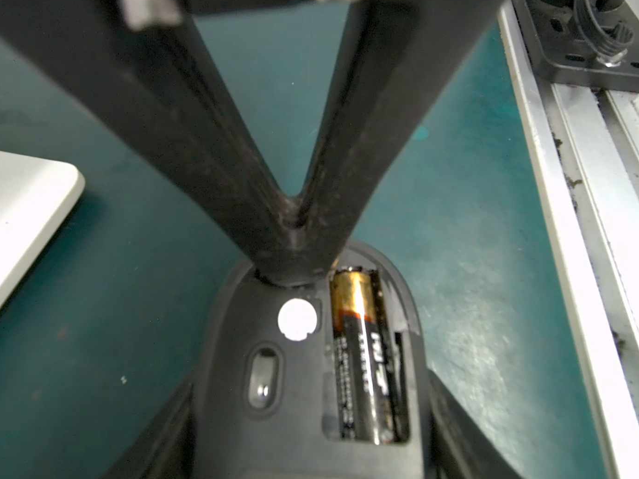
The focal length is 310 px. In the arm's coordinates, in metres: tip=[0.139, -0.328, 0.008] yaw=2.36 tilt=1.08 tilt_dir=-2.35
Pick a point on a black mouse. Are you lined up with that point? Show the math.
Black mouse: at (286, 374)
Spot straight below the gripper: (312, 387)
Offset right in the image ≈ -0.006 m
Offset up in the image ≈ -0.001 m
Image right, in the arm's axes = (cos(yaw), sin(yaw)) = (cos(2.36), sin(2.36)) = (-0.710, 0.704)
Image up, in the arm's axes = (-sin(yaw), cos(yaw)) = (-0.704, -0.710)
Move = offset right × image right + offset up × image up = -0.006 × (-0.710, 0.704) + (-0.001) × (-0.704, -0.710) = (0.005, -0.004) m
Target = tip + move = (0.139, -0.328) + (0.005, -0.004) = (0.144, -0.332) m
Length of the move = √(0.005² + (-0.004)²) = 0.006 m
Lined up (within 0.02 m)? 0.006 < 0.02, so yes
